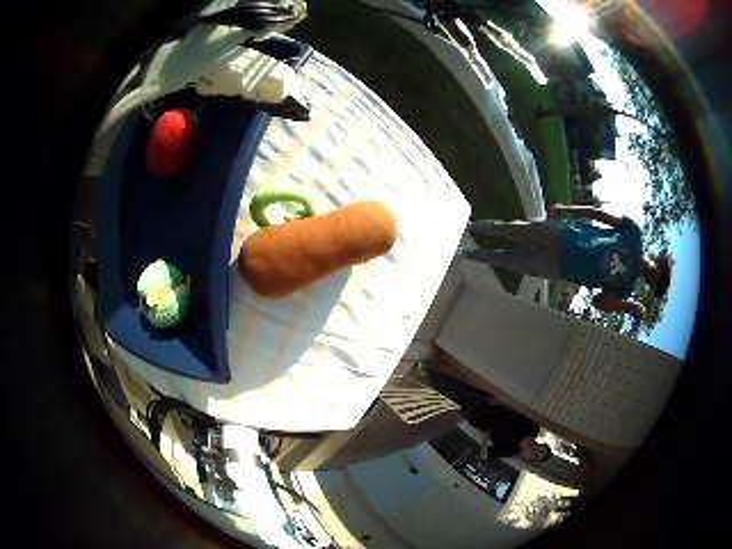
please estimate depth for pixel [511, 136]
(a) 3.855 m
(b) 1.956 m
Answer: b
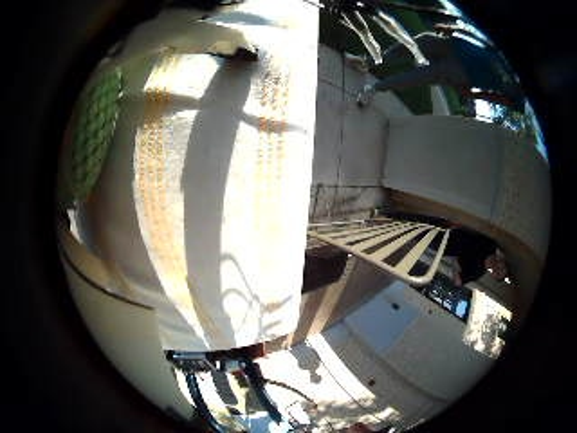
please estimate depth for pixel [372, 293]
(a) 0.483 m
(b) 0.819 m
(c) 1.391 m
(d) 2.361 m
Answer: d
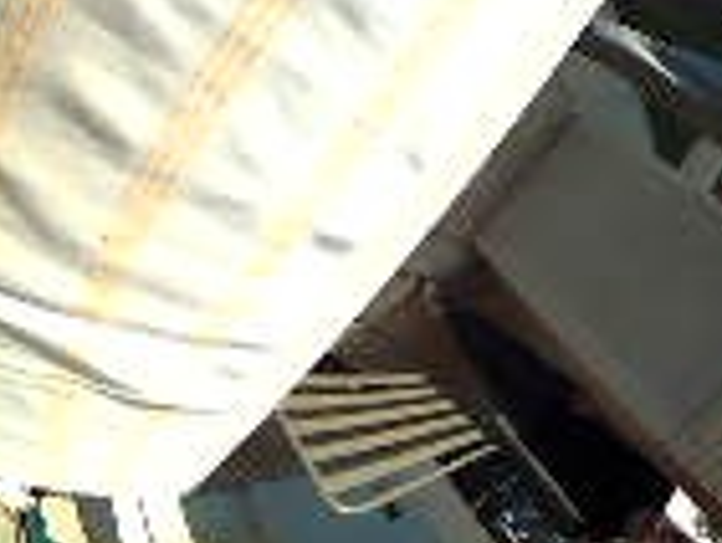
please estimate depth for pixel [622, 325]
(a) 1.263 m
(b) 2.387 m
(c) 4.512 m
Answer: a
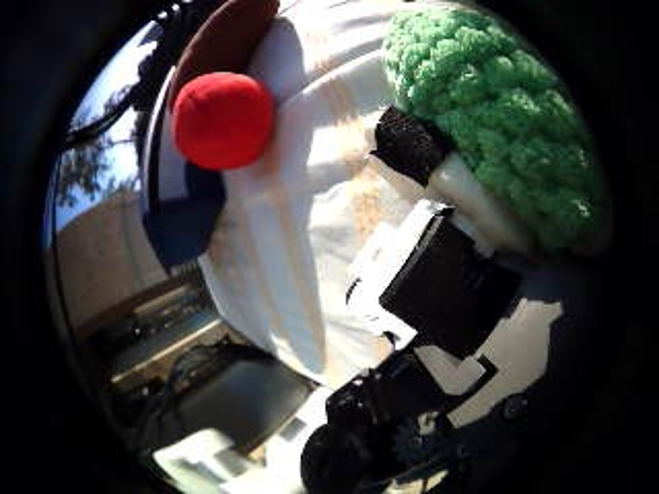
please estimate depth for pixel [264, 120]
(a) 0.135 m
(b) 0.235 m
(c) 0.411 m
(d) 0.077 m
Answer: d
